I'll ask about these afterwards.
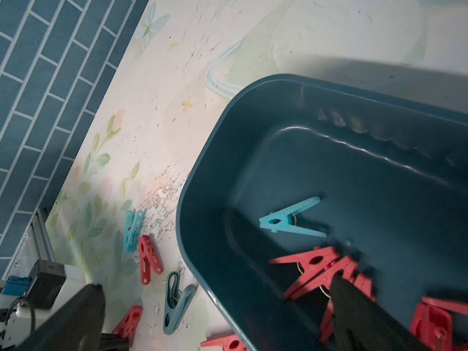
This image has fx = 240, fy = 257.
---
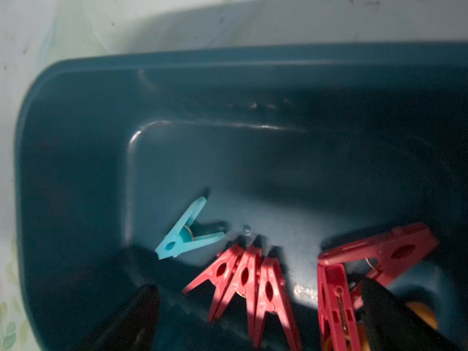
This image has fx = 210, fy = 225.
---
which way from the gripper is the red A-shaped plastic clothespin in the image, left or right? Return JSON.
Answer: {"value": "right"}
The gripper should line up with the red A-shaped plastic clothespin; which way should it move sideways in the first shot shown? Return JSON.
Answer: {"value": "left"}
